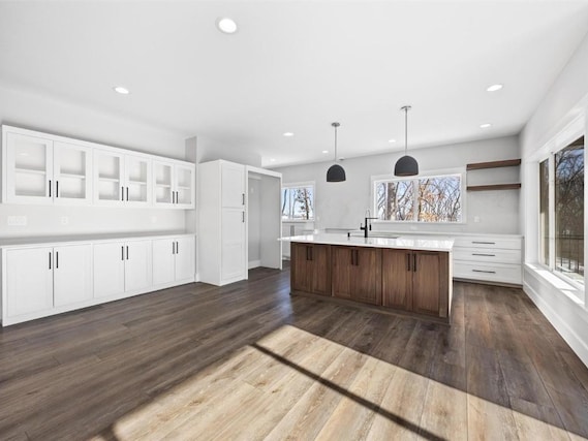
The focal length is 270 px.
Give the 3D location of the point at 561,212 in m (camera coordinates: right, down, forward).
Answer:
(3.34, -0.10, 3.48)

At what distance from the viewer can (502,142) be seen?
17.5 ft

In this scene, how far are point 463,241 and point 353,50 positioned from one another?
4297 millimetres

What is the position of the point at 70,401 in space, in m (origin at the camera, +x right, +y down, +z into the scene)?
(-1.52, 1.23, 1.84)

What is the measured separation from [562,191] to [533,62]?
5.49 ft

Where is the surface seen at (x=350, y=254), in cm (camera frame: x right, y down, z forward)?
(80, 48, 388)

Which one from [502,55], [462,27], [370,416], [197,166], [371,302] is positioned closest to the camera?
[370,416]

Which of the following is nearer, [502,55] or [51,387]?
[51,387]

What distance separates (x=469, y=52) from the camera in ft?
8.48

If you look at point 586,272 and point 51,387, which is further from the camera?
point 586,272

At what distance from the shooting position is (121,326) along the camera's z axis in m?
3.08

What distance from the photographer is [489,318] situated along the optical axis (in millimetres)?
3418

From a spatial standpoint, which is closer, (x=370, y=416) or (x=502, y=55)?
(x=370, y=416)

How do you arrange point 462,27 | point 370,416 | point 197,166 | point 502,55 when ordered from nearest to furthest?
point 370,416, point 462,27, point 502,55, point 197,166

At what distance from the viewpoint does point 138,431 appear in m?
1.57

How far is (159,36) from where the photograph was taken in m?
2.34

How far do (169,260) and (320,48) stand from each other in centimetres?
395

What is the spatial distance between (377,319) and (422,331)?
0.51 metres

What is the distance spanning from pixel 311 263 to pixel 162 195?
2855 millimetres

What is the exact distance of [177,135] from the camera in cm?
511

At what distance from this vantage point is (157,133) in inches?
189

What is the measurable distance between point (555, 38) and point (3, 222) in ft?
19.9

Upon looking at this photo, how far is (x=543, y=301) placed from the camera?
3.58 meters
